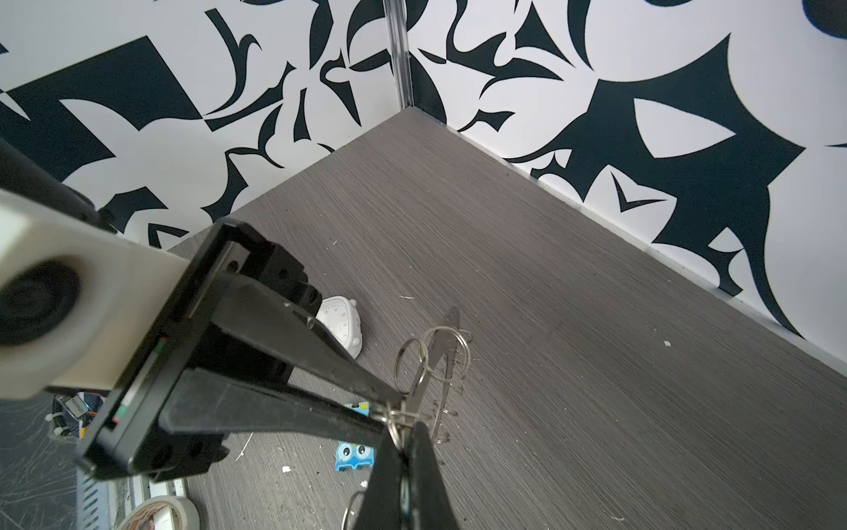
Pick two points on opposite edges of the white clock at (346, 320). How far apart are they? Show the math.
True size ≈ 8.1 cm
Edge pixels: (326, 298), (361, 337)
Apparent size = √((361 − 326)² + (337 − 298)²) = 52 px
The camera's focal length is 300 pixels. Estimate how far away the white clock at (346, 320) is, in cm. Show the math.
Distance = focal length × true size / apparent size = 300 × 8.1 / 52 = 46.7 cm
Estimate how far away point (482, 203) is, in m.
0.57
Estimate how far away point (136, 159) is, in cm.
57.1
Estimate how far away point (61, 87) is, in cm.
46.4
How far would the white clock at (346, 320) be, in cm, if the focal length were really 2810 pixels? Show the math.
Distance = focal length × true size / apparent size = 2810 × 8.1 / 52 = 437.7 cm
